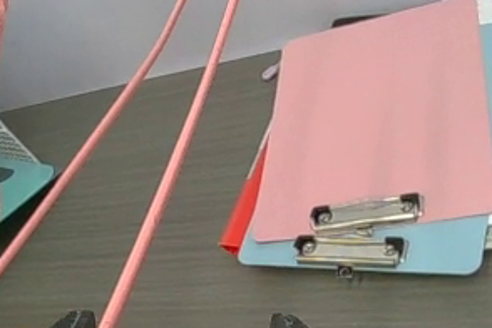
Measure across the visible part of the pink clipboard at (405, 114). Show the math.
Actual size ≈ 21.6 cm
Endpoints: (271, 131), (487, 104)
Apparent size = sqrt((487 - 271)^2 + (131 - 104)^2) = 218 px
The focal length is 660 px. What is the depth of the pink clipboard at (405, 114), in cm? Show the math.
Distance = focal length * actual size / apparent size = 660 * 21.6 / 218 = 65.4 cm
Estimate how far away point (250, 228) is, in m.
0.64
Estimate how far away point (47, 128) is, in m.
1.00
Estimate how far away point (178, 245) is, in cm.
71.1
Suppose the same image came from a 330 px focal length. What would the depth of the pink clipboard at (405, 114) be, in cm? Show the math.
Distance = focal length * actual size / apparent size = 330 * 21.6 / 218 = 32.7 cm
